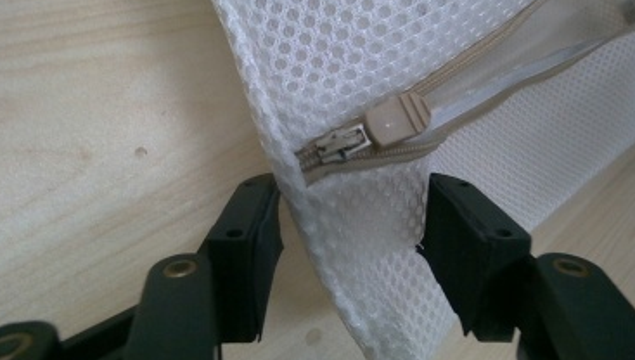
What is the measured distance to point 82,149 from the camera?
0.110m

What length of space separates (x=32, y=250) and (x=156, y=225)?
0.033m

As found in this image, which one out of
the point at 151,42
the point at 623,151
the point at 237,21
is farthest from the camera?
the point at 623,151

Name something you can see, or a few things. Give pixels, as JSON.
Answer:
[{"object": "white mesh laundry bag", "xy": [365, 68]}]

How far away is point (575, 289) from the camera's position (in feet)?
0.199

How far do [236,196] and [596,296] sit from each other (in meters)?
0.070

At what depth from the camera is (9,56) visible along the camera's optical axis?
105mm

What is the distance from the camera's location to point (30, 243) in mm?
104

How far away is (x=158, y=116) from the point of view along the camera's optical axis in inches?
4.68

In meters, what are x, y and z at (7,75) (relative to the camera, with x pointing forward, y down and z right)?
(0.105, -0.030, -0.087)

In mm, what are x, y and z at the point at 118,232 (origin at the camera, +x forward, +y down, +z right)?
(111, 16, -59)

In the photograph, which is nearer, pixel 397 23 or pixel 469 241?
pixel 469 241

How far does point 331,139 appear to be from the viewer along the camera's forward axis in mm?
95

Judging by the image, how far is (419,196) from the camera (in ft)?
0.366

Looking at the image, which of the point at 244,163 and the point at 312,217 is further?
the point at 244,163

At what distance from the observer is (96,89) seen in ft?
0.369

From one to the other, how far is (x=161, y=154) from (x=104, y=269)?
0.038 metres

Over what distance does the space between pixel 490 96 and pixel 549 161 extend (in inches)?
2.38
